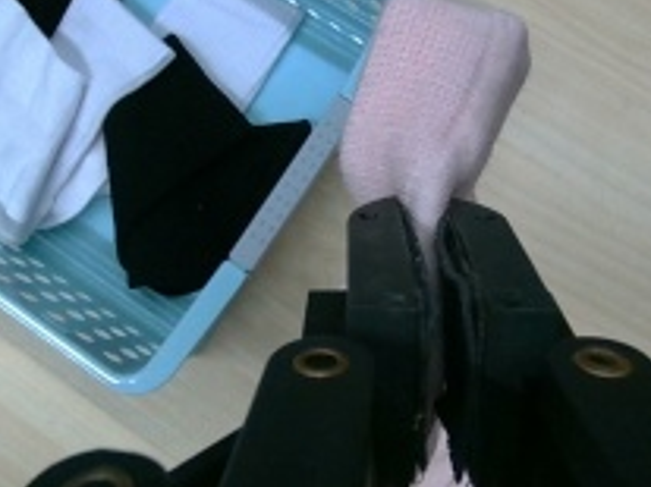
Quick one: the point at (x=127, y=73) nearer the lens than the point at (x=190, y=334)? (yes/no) no
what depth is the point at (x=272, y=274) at 35.5 cm
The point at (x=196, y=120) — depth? 34.6 cm
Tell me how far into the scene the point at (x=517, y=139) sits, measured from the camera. 34.9 cm
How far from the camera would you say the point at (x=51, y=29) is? 37.2 cm
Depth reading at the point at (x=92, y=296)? 34.6 cm
